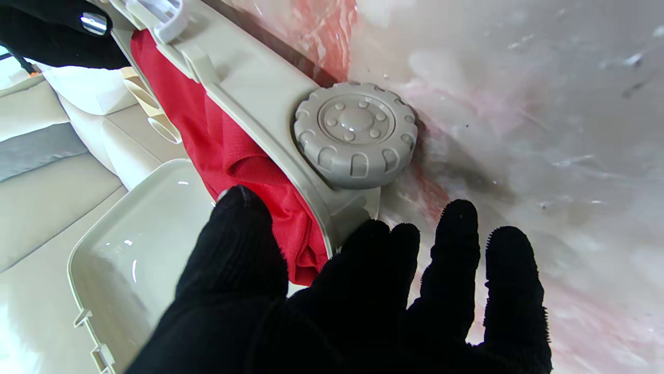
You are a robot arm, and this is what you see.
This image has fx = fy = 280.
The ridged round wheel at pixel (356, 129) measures 2.0 inches across.
